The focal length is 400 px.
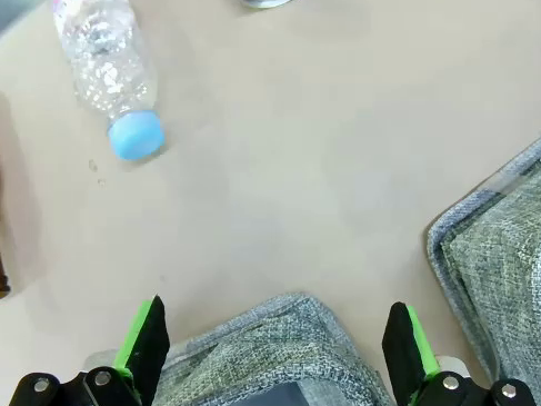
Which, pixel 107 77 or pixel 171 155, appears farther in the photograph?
pixel 171 155

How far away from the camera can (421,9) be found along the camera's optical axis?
250 millimetres

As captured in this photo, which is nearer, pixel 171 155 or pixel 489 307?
pixel 489 307

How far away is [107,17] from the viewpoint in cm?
22.5

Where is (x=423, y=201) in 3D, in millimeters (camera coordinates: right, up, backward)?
(95, 1, -237)

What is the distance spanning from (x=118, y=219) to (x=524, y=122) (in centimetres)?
28.4

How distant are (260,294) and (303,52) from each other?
15.8 cm

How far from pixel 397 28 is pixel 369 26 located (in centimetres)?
1.9

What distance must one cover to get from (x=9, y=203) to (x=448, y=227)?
12.26 inches

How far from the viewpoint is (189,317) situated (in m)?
0.242

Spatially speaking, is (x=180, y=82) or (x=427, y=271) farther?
(x=180, y=82)

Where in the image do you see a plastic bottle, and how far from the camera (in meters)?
(110,65), 0.225 meters

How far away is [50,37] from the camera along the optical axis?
0.917ft

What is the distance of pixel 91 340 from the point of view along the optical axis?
24.7cm

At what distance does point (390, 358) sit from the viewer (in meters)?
0.133

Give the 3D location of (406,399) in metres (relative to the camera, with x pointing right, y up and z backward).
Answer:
(0.042, -0.059, -0.107)

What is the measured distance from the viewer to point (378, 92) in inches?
9.71

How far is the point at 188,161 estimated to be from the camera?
0.254 meters
